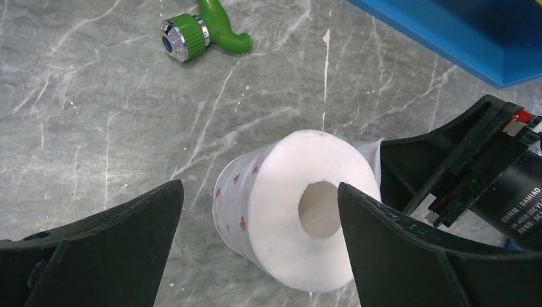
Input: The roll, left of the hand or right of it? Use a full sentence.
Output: To bring the tool in line with the roll, nudge it right.
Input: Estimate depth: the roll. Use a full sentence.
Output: Seen from the camera, the roll lies at a depth of 18.8 centimetres.
